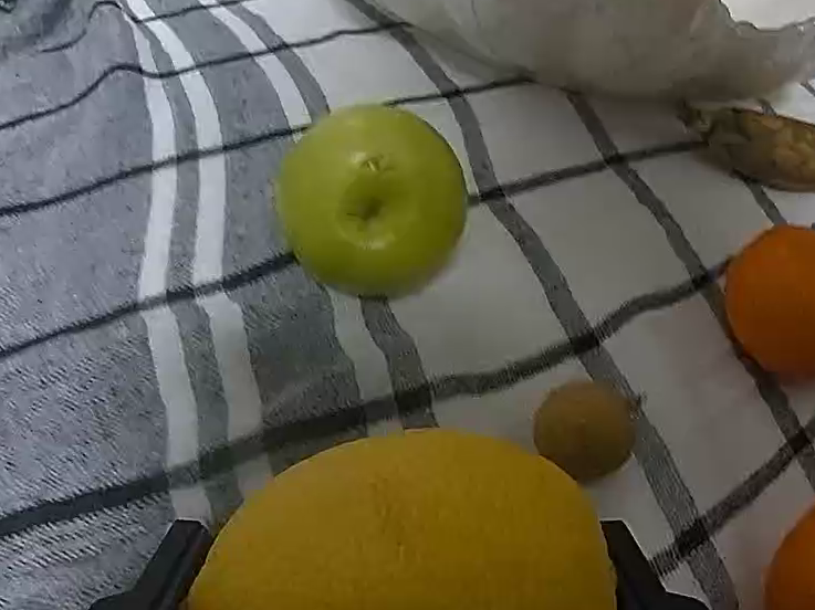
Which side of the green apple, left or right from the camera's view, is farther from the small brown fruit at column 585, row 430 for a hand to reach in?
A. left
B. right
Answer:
A. left
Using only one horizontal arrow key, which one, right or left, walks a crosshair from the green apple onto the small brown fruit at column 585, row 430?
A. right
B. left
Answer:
A. right
